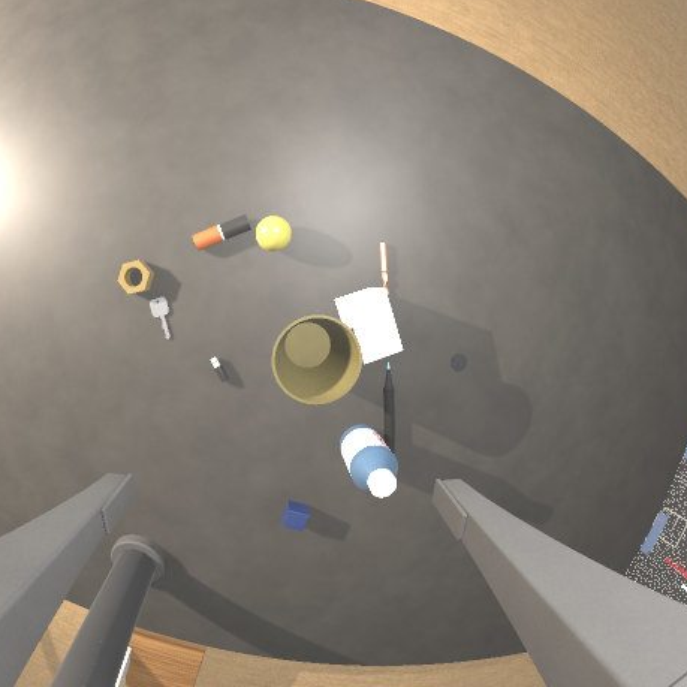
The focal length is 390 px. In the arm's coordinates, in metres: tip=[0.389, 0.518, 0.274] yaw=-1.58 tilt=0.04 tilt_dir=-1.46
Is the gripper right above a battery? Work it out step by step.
Battery: pixel (222, 232)
Going straight down, the gripper lands at: (275, 346)
Offset right in the picture: about -0.065 m
Offset up in the picture: about 0.123 m
Picture right, in the arm's axes = (cos(yaw), sin(yaw)) = (cos(-1.58), sin(-1.58)) = (-0.009, -1.000)
Picture up, in the arm's axes = (-sin(yaw), cos(yaw)) = (1.000, -0.009)
Move = offset right * picture right + offset up * picture up = -0.065 * (-0.009, -1.000) + 0.123 * (1.000, -0.009) = (0.124, 0.064) m
Target = tip + move = (0.389, 0.518) + (0.124, 0.064) = (0.513, 0.582) m
Distance to move = sqrt(0.124^2 + 0.064^2) = 0.140 m
Lined up (within 0.02 m)? 0.140 >= 0.02, so no
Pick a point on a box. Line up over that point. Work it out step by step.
Box: pixel (370, 322)
Going straight down, the gripper lands at: (275, 346)
Offset right in the picture: about 0.105 m
Offset up in the picture: about 0.022 m
Picture right, in the arm's axes = (cos(yaw), sin(yaw)) = (cos(-1.58), sin(-1.58)) = (-0.009, -1.000)
Picture up, in the arm's axes = (-sin(yaw), cos(yaw)) = (1.000, -0.009)
Move = offset right * picture right + offset up * picture up = 0.105 * (-0.009, -1.000) + 0.022 * (1.000, -0.009) = (0.021, -0.105) m
Target = tip + move = (0.389, 0.518) + (0.021, -0.105) = (0.410, 0.413) m
Distance to move = sqrt(0.021^2 + (-0.105)^2) = 0.107 m
Lined up to begin with (within 0.02 m)? 0.107 >= 0.02, so no
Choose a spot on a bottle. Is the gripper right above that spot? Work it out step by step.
Bottle: pixel (368, 460)
Going straight down, the gripper lands at: (275, 346)
Offset right in the picture: about 0.106 m
Offset up in the picture: about -0.130 m
Picture right, in the arm's axes = (cos(yaw), sin(yaw)) = (cos(-1.58), sin(-1.58)) = (-0.009, -1.000)
Picture up, in the arm's axes = (-sin(yaw), cos(yaw)) = (1.000, -0.009)
Move = offset right * picture right + offset up * picture up = 0.106 * (-0.009, -1.000) + (-0.130) * (1.000, -0.009) = (-0.131, -0.105) m
Target = tip + move = (0.389, 0.518) + (-0.131, -0.105) = (0.258, 0.413) m
Distance to move = sqrt((-0.131)^2 + (-0.105)^2) = 0.168 m
Lined up (within 0.02 m)? 0.168 >= 0.02, so no
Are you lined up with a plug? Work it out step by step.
Plug: pixel (219, 370)
Going straight down, the gripper lands at: (275, 346)
Offset right in the picture: about -0.069 m
Offset up in the picture: about -0.046 m
Picture right, in the arm's axes = (cos(yaw), sin(yaw)) = (cos(-1.58), sin(-1.58)) = (-0.009, -1.000)
Picture up, in the arm's axes = (-sin(yaw), cos(yaw)) = (1.000, -0.009)
Move = offset right * picture right + offset up * picture up = -0.069 * (-0.009, -1.000) + (-0.046) * (1.000, -0.009) = (-0.045, 0.069) m
Target = tip + move = (0.389, 0.518) + (-0.045, 0.069) = (0.344, 0.587) m
Distance to move = sqrt((-0.045)^2 + 0.069^2) = 0.082 m
Lined up (within 0.02 m)? 0.082 >= 0.02, so no
